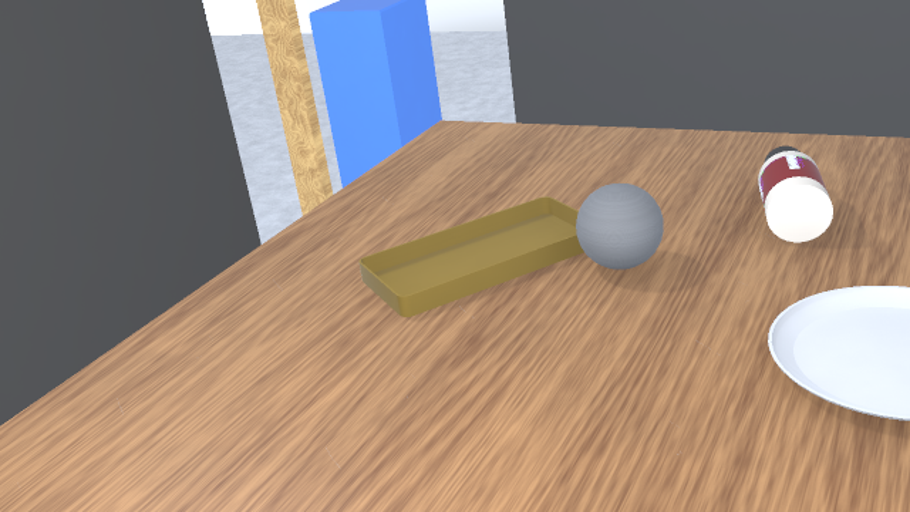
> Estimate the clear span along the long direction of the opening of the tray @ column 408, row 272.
6.5 in
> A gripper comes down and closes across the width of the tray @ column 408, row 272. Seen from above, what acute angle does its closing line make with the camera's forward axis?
28 degrees
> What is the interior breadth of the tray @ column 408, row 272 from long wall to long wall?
3.0 in
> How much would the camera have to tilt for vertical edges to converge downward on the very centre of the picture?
64 degrees
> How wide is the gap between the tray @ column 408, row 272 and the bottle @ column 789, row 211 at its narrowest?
4.5 in
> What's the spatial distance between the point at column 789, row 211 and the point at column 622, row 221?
4.9 in
